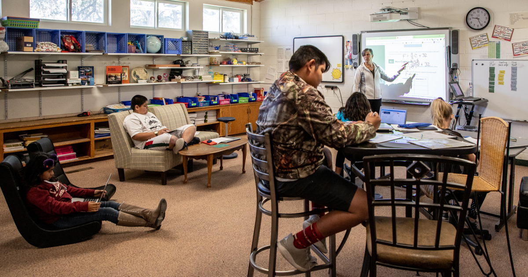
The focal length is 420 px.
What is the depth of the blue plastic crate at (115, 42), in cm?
600.0
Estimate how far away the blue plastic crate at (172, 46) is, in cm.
657.0
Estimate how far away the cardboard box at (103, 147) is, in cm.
573.0
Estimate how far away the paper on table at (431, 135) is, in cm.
216.2
